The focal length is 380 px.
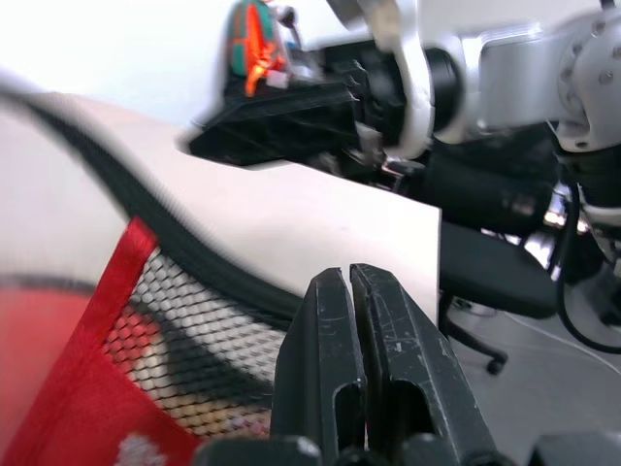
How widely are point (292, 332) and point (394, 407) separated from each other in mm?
24

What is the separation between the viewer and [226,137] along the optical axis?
0.156 meters

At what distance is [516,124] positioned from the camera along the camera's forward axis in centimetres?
20.2

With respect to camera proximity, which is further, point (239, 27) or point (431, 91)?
point (239, 27)

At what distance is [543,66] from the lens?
190mm

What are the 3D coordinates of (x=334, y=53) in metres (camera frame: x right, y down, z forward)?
(0.011, -0.084, 0.177)

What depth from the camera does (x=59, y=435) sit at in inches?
6.53

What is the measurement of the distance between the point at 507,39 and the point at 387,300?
0.170 meters

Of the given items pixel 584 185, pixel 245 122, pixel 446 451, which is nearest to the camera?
pixel 446 451

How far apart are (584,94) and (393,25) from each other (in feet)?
0.340

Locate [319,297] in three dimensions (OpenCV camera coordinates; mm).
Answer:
(2, 13, 76)

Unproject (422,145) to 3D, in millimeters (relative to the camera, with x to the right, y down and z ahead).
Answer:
(55, -44, 189)

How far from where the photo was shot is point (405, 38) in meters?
0.170

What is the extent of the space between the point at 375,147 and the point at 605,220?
0.538 feet

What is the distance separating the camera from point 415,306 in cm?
7.8

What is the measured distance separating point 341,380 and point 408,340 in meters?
0.015

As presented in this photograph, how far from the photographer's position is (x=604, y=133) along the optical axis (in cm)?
19.9

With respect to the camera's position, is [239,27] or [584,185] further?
[239,27]

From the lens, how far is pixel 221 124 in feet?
0.497

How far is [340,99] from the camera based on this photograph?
6.48 inches

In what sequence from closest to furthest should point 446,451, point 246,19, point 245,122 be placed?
point 446,451, point 245,122, point 246,19

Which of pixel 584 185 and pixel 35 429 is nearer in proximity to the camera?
pixel 35 429

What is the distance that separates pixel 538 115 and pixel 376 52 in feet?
0.313
